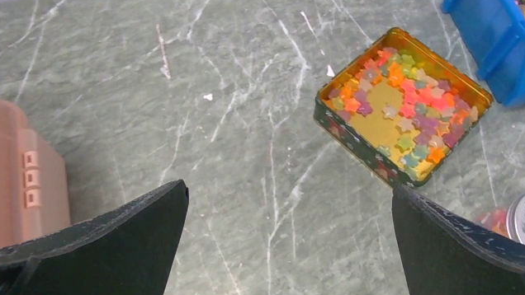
**Which of the candies and the tin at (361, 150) is closer to the fingertips of the robot arm? Use a full sentence.**
Between the tin and the candies, the end-of-arm tool is nearest to the tin.

